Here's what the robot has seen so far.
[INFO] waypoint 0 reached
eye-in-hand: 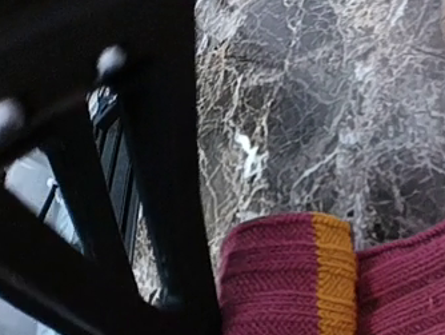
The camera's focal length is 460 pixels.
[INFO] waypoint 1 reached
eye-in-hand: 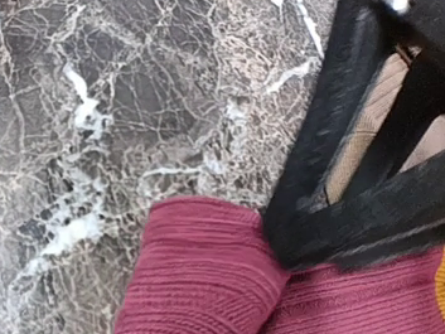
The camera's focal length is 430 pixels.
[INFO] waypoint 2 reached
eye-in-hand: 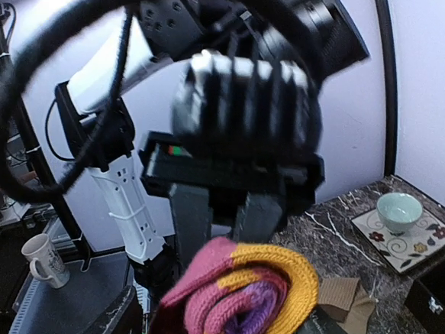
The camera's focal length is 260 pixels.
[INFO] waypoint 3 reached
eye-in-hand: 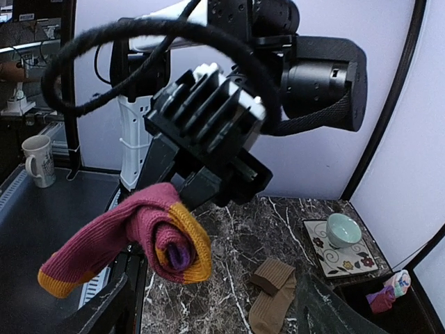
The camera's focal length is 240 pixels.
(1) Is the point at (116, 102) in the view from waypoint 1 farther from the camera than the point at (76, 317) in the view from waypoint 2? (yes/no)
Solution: no
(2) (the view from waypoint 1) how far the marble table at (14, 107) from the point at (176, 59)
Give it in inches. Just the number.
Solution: 2.5
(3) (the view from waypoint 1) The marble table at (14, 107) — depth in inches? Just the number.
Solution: 5.1
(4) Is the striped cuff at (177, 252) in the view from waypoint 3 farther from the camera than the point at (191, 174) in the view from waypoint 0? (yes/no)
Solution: yes
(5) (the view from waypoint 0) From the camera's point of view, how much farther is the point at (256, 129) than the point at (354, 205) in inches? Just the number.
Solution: 2.2
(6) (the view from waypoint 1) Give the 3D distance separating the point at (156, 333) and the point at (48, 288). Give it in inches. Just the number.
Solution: 1.5
